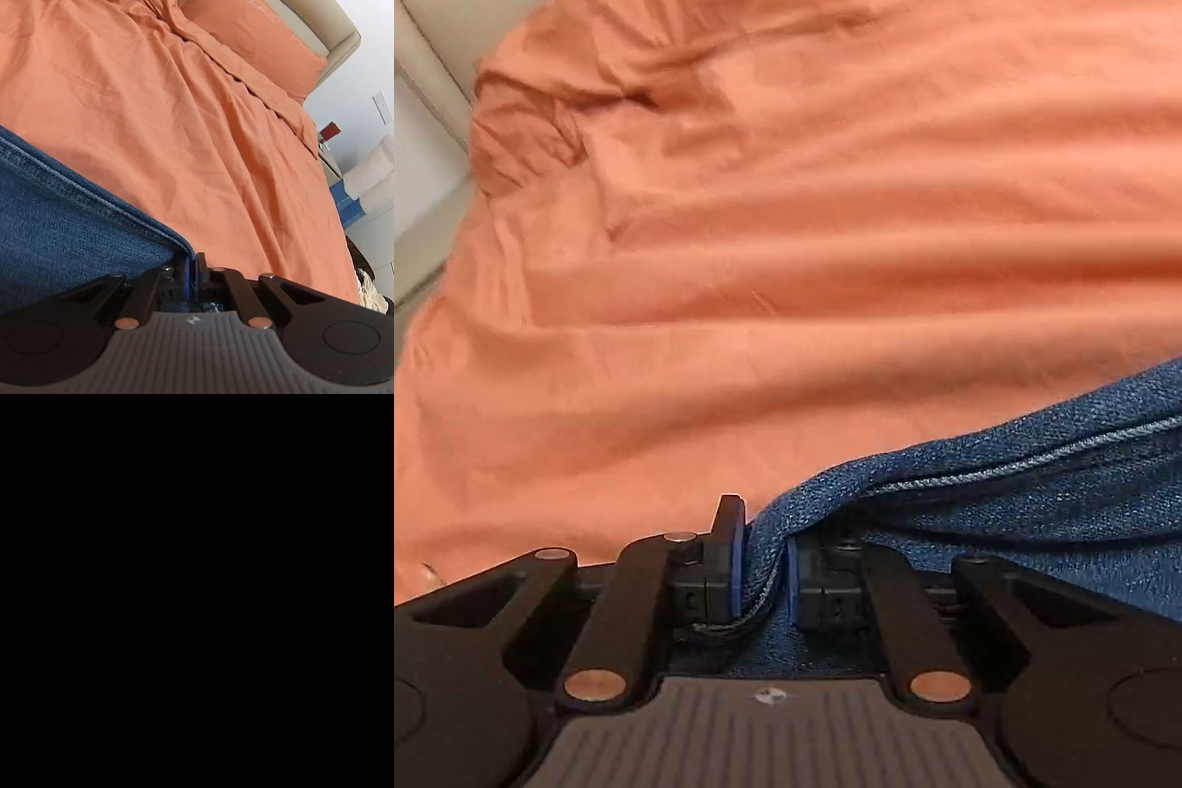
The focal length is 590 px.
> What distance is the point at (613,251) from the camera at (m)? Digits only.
0.357
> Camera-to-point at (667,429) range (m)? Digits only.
0.247
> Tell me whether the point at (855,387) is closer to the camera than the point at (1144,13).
Yes
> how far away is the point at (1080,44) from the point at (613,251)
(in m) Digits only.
0.330
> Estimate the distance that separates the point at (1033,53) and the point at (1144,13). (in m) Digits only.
0.099
